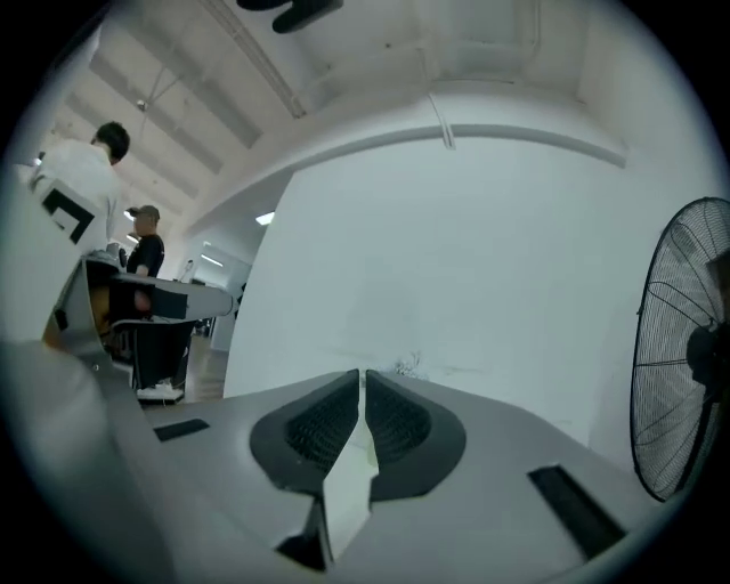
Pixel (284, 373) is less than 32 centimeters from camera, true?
No
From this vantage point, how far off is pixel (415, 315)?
49.7 centimeters.
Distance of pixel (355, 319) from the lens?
It's 56.2 centimeters away.
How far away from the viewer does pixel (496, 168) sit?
It's about 55.0 centimeters away.
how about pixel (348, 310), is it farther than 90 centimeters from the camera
No
